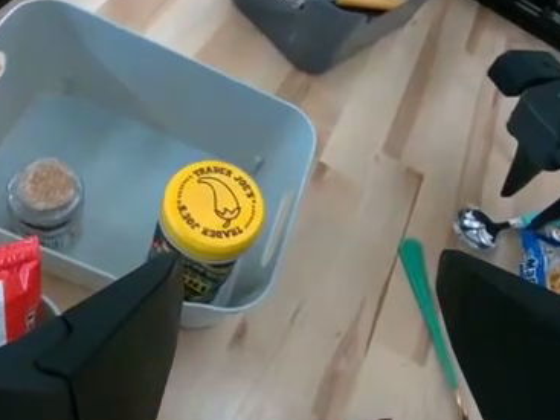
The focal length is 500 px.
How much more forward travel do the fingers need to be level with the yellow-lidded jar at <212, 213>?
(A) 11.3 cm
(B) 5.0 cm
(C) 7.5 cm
(A) 11.3 cm
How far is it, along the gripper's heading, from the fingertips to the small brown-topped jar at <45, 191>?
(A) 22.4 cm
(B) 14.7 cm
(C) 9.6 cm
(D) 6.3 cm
(B) 14.7 cm
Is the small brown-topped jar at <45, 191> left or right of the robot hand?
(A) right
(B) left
(B) left
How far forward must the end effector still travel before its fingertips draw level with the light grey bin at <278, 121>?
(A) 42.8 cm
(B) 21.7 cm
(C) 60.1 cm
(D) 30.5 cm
(B) 21.7 cm
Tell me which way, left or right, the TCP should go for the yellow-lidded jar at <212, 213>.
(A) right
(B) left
(B) left
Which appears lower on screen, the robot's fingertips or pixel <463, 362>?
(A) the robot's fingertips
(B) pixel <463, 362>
(B) pixel <463, 362>
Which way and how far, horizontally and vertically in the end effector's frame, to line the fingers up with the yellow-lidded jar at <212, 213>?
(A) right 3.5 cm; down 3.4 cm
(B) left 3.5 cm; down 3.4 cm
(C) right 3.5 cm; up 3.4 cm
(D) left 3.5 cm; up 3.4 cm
(B) left 3.5 cm; down 3.4 cm
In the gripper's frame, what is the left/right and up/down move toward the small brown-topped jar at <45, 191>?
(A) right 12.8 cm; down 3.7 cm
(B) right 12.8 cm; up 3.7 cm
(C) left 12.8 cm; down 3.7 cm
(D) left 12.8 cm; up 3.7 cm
(C) left 12.8 cm; down 3.7 cm
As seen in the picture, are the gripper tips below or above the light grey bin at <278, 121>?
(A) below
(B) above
(A) below
